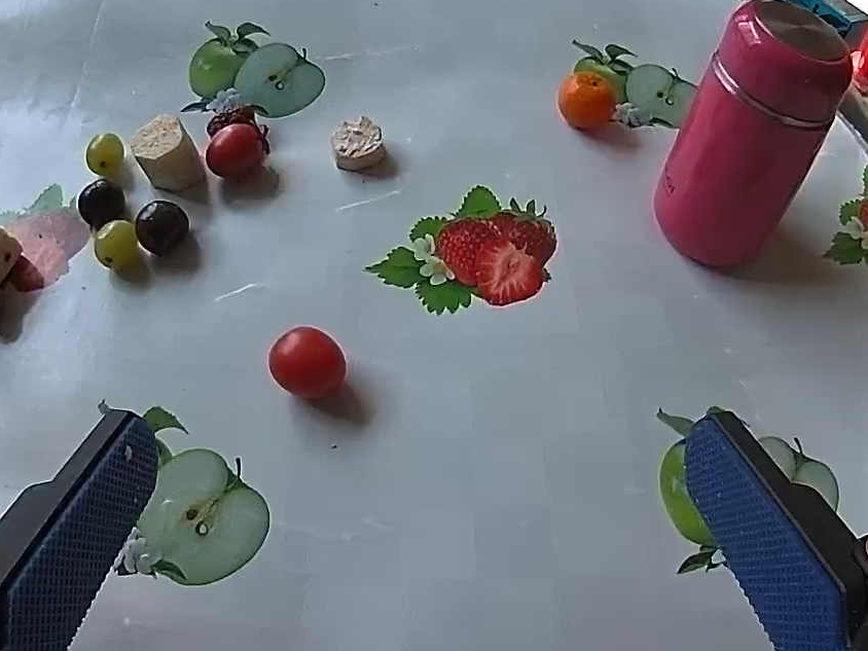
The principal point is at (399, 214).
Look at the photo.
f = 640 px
Roughly where is the pink flask relative to the camera, in cm? Use x right, y down, z forward for the axes and give x, y, z.
Answer: (14.8, -4.5, 25.1)
